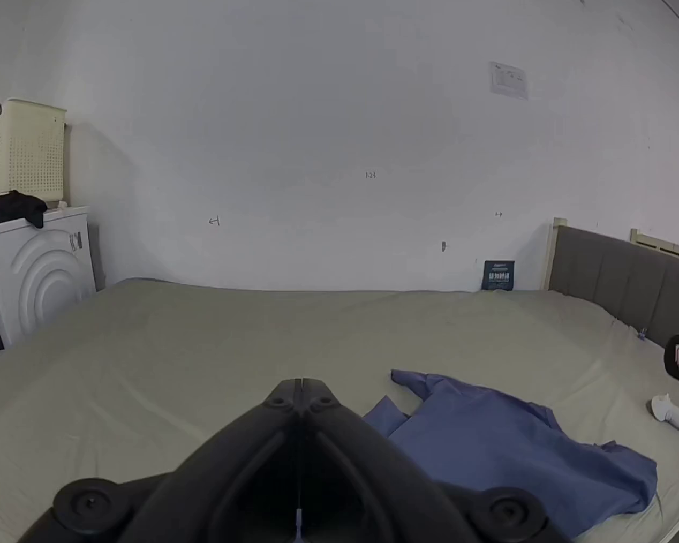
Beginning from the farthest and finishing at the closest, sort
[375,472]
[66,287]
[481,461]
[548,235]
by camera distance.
1. [548,235]
2. [66,287]
3. [481,461]
4. [375,472]

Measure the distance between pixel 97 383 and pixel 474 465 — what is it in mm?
735

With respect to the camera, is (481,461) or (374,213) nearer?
(481,461)

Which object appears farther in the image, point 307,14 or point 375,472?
point 307,14

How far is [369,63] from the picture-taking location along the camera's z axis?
1053 millimetres

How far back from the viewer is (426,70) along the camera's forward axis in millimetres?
1074

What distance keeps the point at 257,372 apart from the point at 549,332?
34.62 inches

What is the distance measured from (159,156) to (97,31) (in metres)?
0.865

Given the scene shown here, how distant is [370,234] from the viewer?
4.051 ft

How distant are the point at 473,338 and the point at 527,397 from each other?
11.06 inches

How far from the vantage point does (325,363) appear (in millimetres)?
687

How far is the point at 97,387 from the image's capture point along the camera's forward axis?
18.45 inches

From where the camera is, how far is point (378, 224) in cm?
122.7

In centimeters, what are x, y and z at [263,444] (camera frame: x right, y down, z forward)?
(-1.9, 4.7, 7.2)

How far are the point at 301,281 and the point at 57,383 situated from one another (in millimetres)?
962

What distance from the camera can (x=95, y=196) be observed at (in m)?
1.090

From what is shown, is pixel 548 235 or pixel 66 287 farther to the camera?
pixel 548 235

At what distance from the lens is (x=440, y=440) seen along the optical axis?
0.455 metres

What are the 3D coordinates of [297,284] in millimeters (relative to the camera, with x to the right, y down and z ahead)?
(-173, 53, 1262)

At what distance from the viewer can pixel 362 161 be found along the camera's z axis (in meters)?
1.159

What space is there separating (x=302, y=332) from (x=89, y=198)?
122.9 cm

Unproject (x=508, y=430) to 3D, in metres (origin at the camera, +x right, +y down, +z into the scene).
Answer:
(0.320, 0.295, 0.464)

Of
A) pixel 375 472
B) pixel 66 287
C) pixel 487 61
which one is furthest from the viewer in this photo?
pixel 487 61
